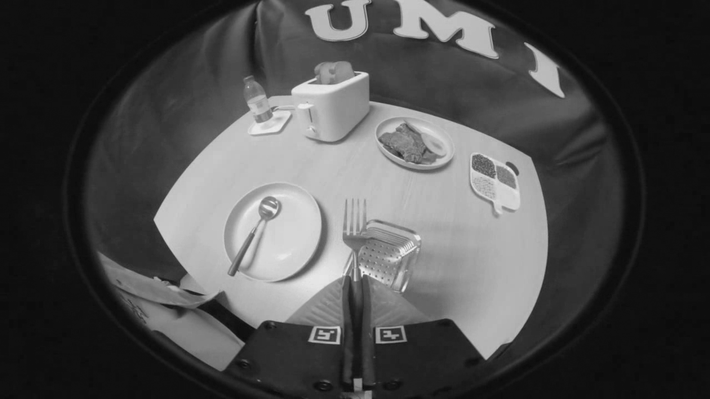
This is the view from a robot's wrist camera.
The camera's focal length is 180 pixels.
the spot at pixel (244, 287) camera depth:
27 centimeters
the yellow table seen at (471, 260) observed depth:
30 centimeters
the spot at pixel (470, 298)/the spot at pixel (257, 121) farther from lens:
The spot at pixel (257, 121)
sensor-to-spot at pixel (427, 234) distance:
33 centimeters
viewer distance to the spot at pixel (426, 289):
28 centimeters
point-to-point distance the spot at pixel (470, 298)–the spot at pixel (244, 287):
44 centimeters
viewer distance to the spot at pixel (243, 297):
26 centimeters
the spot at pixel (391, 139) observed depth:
41 centimeters
